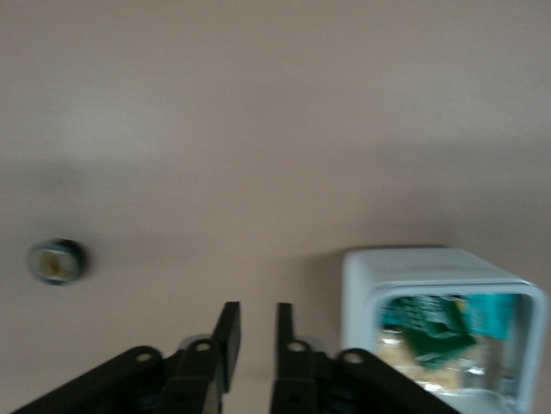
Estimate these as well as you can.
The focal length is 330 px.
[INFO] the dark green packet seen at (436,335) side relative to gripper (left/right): right
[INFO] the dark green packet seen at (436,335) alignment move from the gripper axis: right 15 cm and down 6 cm
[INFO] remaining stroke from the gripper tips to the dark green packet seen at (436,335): 12 cm
